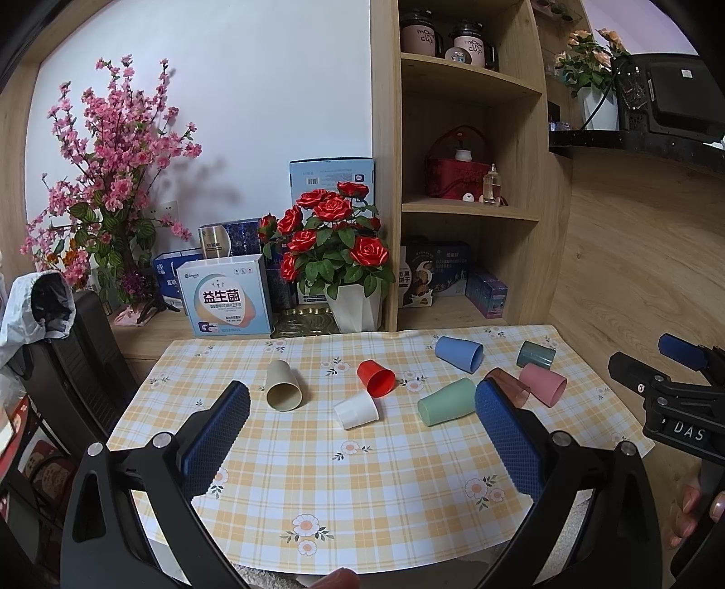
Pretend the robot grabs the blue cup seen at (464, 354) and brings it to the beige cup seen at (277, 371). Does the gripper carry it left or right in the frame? Left
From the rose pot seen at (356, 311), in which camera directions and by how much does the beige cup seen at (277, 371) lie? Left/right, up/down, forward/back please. Left: 156 millimeters, down: 114 millimeters, back: 191 millimeters
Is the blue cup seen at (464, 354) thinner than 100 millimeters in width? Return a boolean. True
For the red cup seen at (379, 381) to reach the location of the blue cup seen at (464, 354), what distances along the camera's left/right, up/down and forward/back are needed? Right: 197 millimeters, up: 48 millimeters, forward: 20 millimeters
